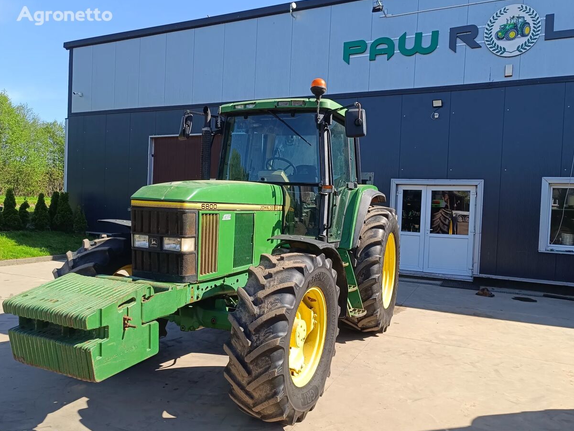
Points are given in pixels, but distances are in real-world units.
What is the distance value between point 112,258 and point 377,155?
6710mm

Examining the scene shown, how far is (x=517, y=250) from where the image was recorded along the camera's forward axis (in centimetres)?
822

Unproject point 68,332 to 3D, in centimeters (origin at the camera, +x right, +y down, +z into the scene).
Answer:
(-131, 71, 259)

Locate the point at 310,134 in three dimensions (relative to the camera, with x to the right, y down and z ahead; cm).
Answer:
(23, -78, 410)

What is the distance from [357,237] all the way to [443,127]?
17.7ft

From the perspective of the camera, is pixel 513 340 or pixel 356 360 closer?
pixel 356 360

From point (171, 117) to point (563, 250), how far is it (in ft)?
32.3

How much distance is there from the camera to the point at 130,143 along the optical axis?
40.8 ft

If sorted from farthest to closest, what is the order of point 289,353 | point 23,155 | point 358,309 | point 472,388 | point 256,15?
1. point 23,155
2. point 256,15
3. point 358,309
4. point 472,388
5. point 289,353

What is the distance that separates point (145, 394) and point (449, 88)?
802cm

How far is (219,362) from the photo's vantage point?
165 inches

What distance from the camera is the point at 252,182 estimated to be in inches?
154

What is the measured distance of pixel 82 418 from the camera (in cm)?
306

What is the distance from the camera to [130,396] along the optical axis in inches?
135

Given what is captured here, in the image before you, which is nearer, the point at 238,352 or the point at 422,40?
the point at 238,352

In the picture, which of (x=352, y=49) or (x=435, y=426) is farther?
(x=352, y=49)

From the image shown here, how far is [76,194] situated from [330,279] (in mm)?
12197

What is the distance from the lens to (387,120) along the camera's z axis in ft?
30.5

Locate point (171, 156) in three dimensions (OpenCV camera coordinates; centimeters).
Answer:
(-320, -163, 1190)

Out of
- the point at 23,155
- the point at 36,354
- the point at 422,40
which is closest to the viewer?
the point at 36,354

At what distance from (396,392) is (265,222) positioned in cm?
185

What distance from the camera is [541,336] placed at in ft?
17.5

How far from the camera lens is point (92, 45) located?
524 inches
